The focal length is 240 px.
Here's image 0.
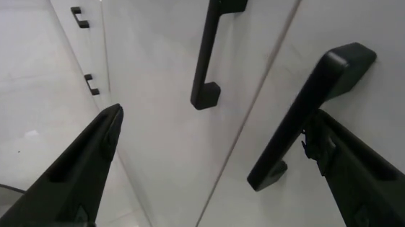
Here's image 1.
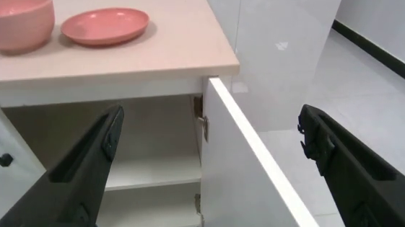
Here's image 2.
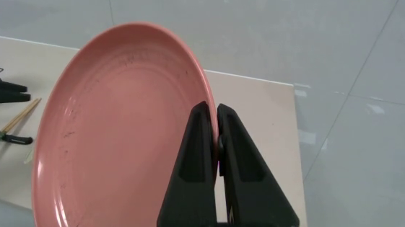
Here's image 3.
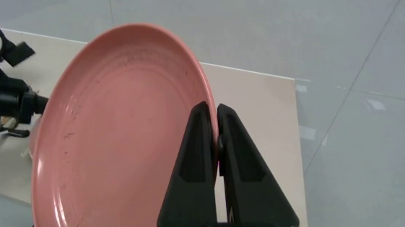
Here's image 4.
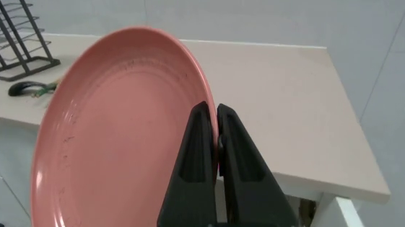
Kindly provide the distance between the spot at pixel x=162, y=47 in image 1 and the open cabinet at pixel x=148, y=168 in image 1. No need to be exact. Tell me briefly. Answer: Estimated: 0.36 meters.
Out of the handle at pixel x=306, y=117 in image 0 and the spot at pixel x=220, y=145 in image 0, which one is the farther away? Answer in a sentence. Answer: My answer is the spot at pixel x=220, y=145 in image 0.
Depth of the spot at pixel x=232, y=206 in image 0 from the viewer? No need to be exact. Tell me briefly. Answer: Somewhere near 0.22 meters.
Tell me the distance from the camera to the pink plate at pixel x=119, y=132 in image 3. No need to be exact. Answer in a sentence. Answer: The pink plate at pixel x=119, y=132 in image 3 sits about 0.16 meters away.
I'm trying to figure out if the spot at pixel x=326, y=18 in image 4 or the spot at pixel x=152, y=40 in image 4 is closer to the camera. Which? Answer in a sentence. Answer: It's the spot at pixel x=152, y=40 in image 4.
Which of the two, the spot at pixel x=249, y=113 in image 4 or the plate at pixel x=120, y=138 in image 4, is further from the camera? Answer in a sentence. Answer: The spot at pixel x=249, y=113 in image 4 is further away.
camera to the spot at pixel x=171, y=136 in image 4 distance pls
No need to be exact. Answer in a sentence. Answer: That's 0.14 meters.
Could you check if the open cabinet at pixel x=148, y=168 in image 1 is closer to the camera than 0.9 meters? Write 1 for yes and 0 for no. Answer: 1
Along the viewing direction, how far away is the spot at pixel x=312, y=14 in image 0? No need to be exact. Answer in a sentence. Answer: It's roughly 0.12 meters from the lens.
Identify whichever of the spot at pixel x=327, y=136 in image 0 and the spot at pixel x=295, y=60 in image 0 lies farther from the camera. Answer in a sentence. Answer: I'd go with the spot at pixel x=295, y=60 in image 0.
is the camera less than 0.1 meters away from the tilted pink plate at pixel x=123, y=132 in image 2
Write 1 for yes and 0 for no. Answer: 0
